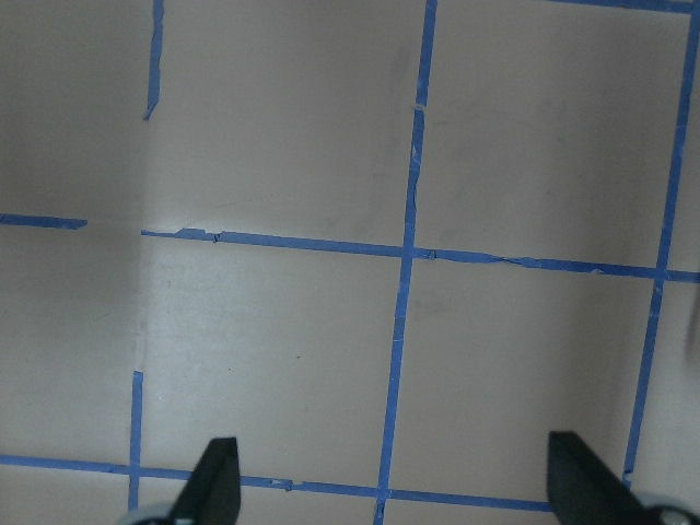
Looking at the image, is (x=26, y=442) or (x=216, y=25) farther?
(x=26, y=442)

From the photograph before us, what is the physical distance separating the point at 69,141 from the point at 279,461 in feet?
1.189

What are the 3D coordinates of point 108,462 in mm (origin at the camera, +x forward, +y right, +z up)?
(502, -241, -197)

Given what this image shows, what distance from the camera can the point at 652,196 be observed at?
470mm

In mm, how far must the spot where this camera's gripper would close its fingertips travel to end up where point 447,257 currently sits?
333

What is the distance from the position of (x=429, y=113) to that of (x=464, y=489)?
1.195 ft

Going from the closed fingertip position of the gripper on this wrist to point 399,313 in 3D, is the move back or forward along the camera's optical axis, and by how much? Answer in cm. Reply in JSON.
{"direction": "forward", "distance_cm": 32.3}

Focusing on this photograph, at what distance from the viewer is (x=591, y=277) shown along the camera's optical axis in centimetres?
47.8

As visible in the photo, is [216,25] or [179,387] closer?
[216,25]

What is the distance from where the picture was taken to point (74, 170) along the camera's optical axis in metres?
0.472

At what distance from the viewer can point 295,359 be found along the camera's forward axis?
0.489 m

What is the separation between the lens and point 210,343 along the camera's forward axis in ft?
1.602

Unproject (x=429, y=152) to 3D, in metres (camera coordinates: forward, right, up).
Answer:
(0.467, 0.071, 0.101)

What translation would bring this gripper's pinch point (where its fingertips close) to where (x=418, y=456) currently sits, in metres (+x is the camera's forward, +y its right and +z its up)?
(0.338, 0.053, -0.132)

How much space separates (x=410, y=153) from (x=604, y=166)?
17.8 cm

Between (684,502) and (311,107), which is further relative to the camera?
(684,502)

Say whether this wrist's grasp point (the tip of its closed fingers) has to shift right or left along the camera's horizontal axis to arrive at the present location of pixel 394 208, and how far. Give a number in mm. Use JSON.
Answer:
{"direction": "right", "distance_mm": 27}

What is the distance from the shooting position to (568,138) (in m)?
0.465

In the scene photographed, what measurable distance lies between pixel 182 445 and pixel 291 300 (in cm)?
18.2

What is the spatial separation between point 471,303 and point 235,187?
247 mm

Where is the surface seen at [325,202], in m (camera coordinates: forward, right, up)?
(0.473, -0.025, 0.056)

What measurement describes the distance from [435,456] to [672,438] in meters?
0.231

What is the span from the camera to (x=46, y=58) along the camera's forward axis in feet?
1.513

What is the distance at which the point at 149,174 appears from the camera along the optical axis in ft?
1.548

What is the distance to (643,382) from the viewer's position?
489mm
